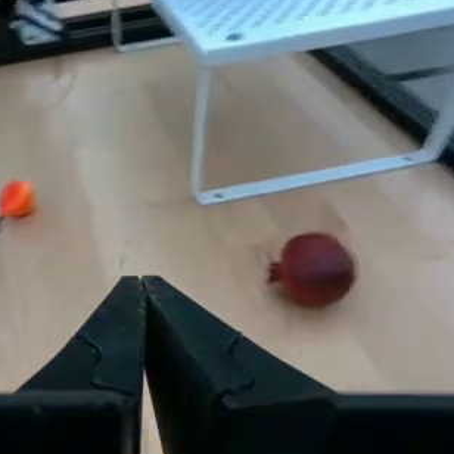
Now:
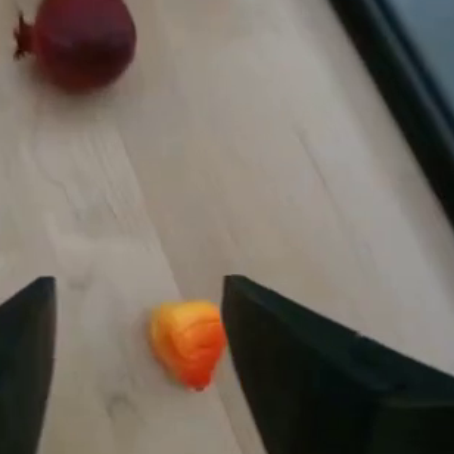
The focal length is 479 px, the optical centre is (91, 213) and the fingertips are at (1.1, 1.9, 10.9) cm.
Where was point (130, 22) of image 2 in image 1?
[351, 256]
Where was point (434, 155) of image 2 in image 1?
out of view
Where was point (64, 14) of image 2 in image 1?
[302, 254]
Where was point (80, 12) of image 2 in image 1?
[315, 253]
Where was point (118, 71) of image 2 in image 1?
[345, 289]
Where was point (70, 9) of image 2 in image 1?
[306, 251]
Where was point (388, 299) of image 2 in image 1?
out of view
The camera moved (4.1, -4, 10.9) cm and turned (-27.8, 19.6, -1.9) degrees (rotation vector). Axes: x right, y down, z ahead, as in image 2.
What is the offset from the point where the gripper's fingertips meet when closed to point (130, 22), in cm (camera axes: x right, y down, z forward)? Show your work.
Match in image 1: (351, 256)
Lens distortion: too large to triangulate
Depth by eye ≈ 20.5 cm
Right of the camera = (x − centre x) × depth / focal length = (130 − 91) × 20.5 / 479 = 1.7 cm
Down from the camera = (y − centre y) × depth / focal length = (22 − 213) × 20.5 / 479 = -8.2 cm
From the fingertips = (right, down, depth) − fingertips = (1.7, -8.2, 20.5) − (1.1, 1.9, 10.9) = (0.6, -10.1, 9.6) cm
Between the fingers? no
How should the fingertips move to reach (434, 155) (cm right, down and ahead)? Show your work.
Match in image 1: out of view, so can't triangulate
Depth by eye ≈ 25.7 cm
Right of the camera ≈ 18.6 cm
Down from the camera ≈ -3.2 cm
From the fingertips = (right, down, depth) − fingertips = (18.6, -3.2, 25.7) − (1.1, 1.9, 10.9) = (17.5, -5.1, 14.8) cm
Between the fingers? no
